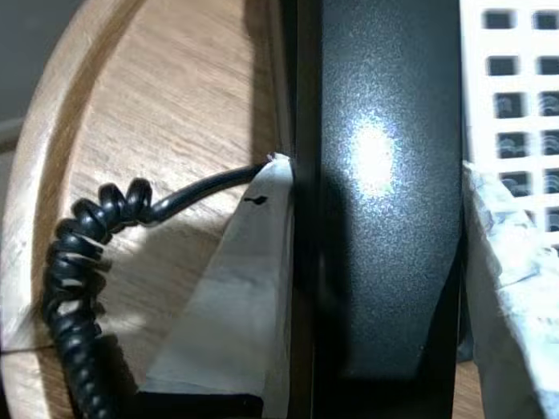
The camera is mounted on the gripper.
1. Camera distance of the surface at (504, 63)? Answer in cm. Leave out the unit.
20.5
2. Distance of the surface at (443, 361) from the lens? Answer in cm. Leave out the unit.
9.2
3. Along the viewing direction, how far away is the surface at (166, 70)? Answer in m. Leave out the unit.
0.231
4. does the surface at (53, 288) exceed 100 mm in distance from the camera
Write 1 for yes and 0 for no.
1
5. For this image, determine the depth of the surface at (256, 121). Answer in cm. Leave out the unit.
23.4
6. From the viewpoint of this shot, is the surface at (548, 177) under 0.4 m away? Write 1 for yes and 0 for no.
1
